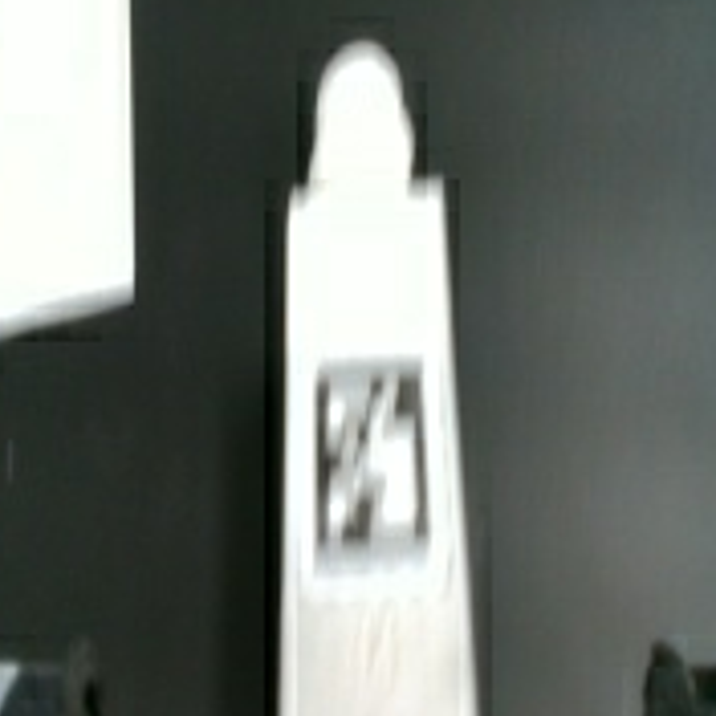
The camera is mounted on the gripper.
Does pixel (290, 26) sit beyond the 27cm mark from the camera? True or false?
False.
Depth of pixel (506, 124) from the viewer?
That's 17.0cm.
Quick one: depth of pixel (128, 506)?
It's 14.0cm away.
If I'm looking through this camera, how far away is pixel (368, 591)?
It's 10.5cm away.
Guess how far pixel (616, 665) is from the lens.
It's 13.1cm away.
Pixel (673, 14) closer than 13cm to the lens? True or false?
False.
